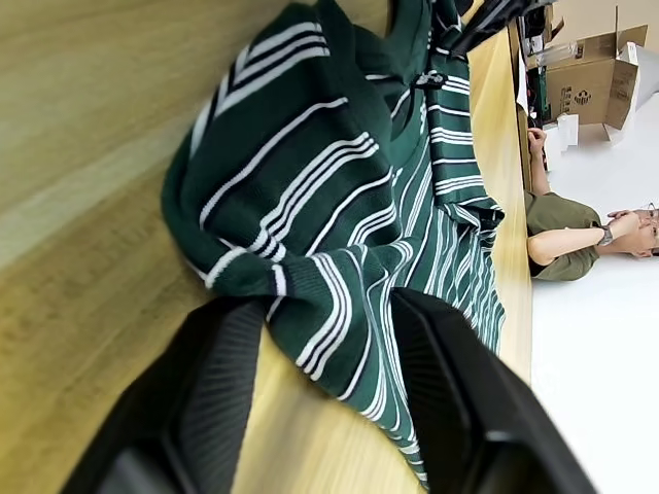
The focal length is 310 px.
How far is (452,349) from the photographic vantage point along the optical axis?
66 mm

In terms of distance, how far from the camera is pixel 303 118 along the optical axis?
0.098 meters

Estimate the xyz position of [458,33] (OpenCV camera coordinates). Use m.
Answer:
(0.090, -0.165, 0.220)

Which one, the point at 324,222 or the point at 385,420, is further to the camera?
the point at 385,420

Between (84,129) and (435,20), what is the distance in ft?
0.764

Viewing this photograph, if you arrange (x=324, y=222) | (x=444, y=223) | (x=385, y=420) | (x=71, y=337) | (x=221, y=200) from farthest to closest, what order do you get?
(x=444, y=223) > (x=385, y=420) > (x=324, y=222) > (x=221, y=200) > (x=71, y=337)

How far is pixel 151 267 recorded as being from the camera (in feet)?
0.248

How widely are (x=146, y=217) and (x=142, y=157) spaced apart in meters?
0.014

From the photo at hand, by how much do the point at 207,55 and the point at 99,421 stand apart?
0.096 meters

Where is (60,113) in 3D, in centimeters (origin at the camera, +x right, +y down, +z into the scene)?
(-5.4, -3.1, 6.2)

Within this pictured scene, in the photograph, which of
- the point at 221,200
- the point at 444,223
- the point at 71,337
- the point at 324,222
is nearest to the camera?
the point at 71,337

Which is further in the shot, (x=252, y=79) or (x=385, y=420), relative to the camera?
(x=385, y=420)

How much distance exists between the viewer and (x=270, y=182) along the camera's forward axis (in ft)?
0.307

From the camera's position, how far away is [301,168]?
0.332 ft

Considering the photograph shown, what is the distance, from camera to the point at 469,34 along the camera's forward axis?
0.223m

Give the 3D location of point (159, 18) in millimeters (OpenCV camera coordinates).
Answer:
(-43, -63, 78)

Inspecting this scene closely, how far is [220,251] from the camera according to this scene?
0.082 metres

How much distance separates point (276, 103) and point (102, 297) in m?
0.069

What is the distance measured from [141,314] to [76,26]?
0.063 meters

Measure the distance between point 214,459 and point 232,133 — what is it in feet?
0.260

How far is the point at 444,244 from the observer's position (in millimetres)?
230

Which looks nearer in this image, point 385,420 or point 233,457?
point 233,457

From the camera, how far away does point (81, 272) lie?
0.065 meters
